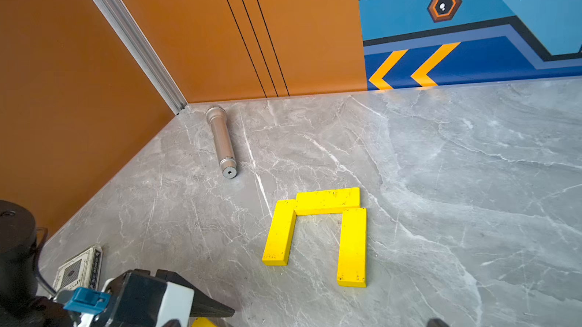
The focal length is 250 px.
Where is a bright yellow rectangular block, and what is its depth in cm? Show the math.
Position in the image: (353, 228)
Endpoints: (351, 286), (352, 209)
Span in the image = √((352 − 351)² + (286 − 209)²) = 77 px
Physical span ≈ 9.0 cm
Depth = focal length × physical span ÷ span in the image = 250 × 9.0 ÷ 77 = 29.2 cm
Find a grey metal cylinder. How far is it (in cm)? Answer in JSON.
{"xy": [214, 114], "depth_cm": 55.6}
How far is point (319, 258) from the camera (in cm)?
30.2
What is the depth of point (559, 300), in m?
0.209
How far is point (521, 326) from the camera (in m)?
0.207
